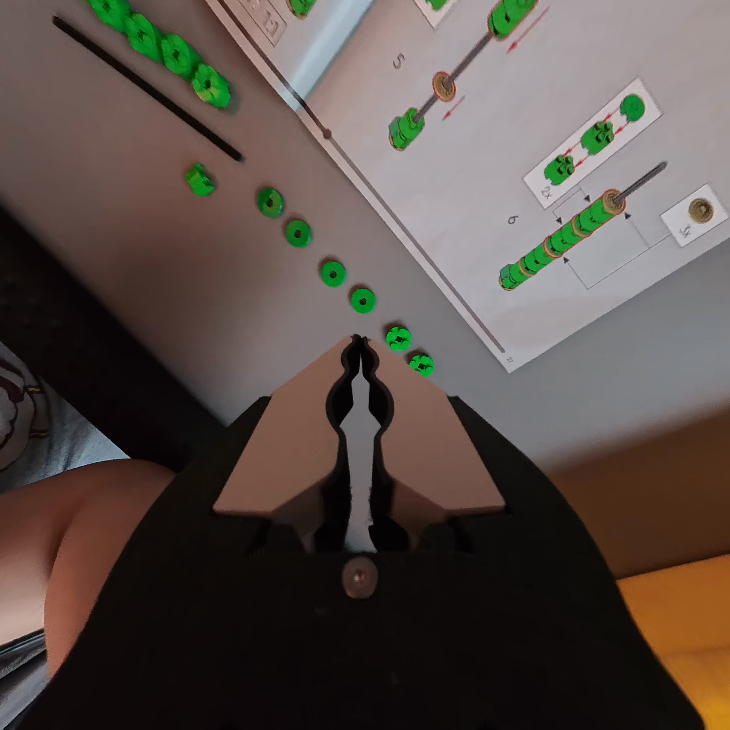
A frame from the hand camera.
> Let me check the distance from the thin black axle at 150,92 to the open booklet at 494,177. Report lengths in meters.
0.202 meters or so.
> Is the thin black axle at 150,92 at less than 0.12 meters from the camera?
no
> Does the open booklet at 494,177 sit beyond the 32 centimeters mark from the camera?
no
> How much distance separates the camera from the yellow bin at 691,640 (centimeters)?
The camera is 17.8 centimeters from the yellow bin at 691,640.
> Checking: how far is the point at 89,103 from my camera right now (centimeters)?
The point at 89,103 sits about 19.1 centimeters away.
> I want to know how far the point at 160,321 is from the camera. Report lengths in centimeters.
Maybe 23.8 centimeters.
